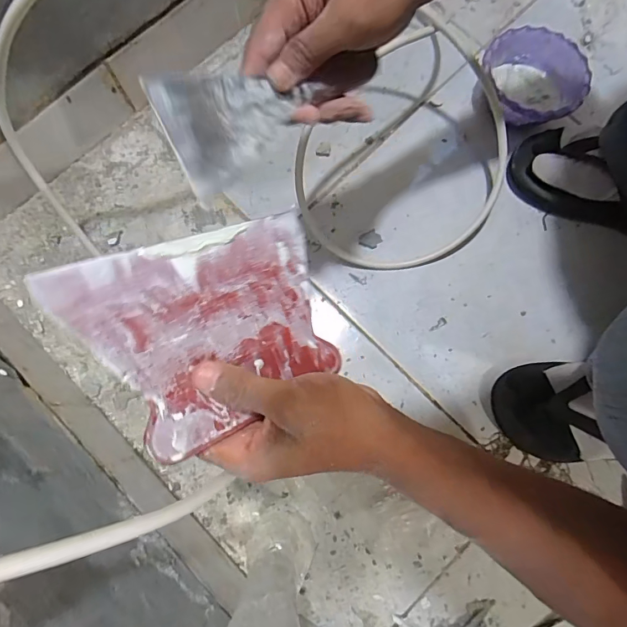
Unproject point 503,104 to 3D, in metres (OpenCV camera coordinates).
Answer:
(0.224, -0.245, 0.507)

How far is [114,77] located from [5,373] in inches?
13.93

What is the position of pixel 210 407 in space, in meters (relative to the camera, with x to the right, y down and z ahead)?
(-0.060, 0.055, 0.253)

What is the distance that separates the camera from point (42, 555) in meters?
0.165

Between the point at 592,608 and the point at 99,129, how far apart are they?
0.689 meters

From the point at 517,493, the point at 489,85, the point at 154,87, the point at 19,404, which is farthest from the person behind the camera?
the point at 489,85

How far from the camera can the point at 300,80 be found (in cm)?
28.3

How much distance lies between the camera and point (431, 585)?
0.458 m

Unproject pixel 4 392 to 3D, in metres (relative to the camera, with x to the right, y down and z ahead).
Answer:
(-0.262, 0.067, 0.371)

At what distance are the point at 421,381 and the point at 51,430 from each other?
1.235 ft

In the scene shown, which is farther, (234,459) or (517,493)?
(517,493)

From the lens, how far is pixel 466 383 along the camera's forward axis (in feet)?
1.631

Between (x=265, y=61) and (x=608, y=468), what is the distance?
530 millimetres

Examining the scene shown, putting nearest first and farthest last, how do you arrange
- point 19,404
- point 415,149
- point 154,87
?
point 154,87 < point 19,404 < point 415,149

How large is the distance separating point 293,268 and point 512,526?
21.7 cm

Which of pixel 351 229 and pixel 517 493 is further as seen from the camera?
pixel 351 229

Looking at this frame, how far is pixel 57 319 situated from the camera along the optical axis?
9.07 inches

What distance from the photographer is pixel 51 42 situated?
445mm

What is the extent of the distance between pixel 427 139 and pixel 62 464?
54.5cm

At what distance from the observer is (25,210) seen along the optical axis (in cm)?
55.3

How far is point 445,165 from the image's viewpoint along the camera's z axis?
22.01 inches

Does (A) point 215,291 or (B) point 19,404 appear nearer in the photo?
(A) point 215,291

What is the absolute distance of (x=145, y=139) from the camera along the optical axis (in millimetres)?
574
